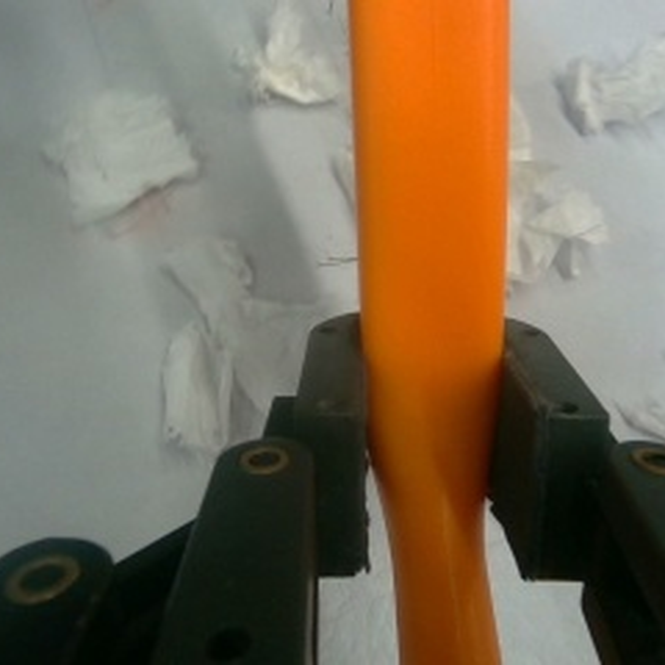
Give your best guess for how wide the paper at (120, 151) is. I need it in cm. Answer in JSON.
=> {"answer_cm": 4.4}
